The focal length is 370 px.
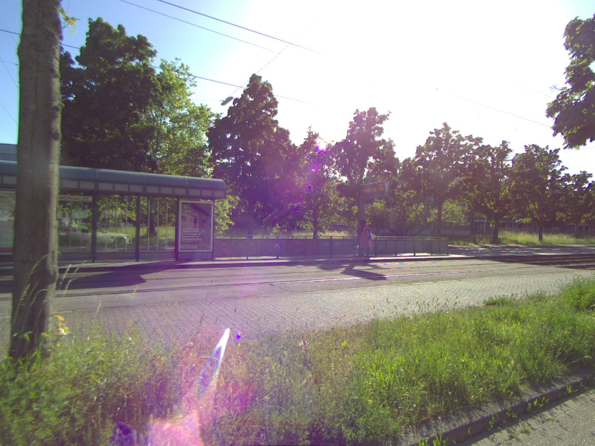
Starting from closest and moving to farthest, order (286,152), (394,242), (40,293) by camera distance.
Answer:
1. (40,293)
2. (394,242)
3. (286,152)

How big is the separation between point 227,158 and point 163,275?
2081 centimetres

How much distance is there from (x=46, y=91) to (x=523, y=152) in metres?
53.1

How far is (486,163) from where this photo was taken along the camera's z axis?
4628 cm

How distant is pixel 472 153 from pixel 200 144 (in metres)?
31.2

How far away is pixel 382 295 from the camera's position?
7.06 meters

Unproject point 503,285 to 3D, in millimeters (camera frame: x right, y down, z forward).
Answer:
(4891, 1434, 8860)

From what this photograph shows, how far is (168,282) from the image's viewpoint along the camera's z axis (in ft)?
28.2

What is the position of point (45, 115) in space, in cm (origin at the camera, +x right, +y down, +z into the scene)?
(-165, -68, 235)

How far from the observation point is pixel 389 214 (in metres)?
42.7

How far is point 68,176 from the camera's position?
34.6 feet

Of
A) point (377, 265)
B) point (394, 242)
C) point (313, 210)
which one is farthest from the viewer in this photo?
point (313, 210)

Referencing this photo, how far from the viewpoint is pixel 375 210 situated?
4507 cm

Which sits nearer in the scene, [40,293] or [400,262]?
[40,293]

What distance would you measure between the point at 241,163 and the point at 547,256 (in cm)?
2273

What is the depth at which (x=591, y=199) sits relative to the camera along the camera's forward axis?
195 ft

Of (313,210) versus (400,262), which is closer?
(400,262)

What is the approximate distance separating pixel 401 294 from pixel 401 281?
111 inches

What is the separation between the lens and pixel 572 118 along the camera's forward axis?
26.5 ft

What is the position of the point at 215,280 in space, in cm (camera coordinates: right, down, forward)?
(-207, 139, 913)

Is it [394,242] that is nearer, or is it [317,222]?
[394,242]

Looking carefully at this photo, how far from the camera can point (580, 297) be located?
6466 millimetres

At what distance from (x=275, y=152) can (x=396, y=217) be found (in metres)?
25.2
